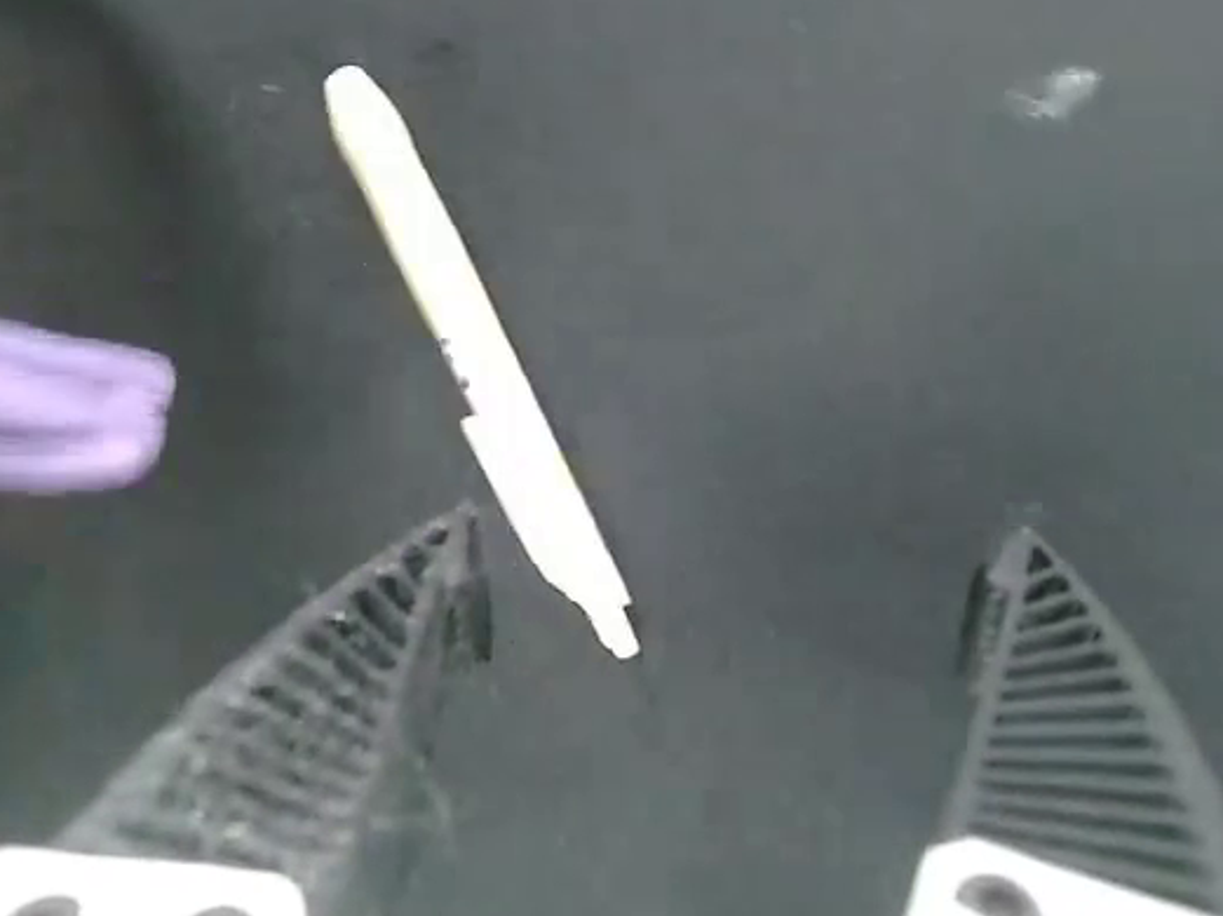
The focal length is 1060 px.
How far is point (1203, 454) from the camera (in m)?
0.259
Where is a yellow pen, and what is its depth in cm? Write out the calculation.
Position in the image: (473, 348)
Edge pixels: (338, 72), (613, 653)
Apparent size = sqrt((613 - 338)^2 + (653 - 72)^2) = 643 px
Actual size ≈ 14.9 cm
Depth = focal length * actual size / apparent size = 1060 * 14.9 / 643 = 24.6 cm
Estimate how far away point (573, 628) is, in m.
0.232
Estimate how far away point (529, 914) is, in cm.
22.0
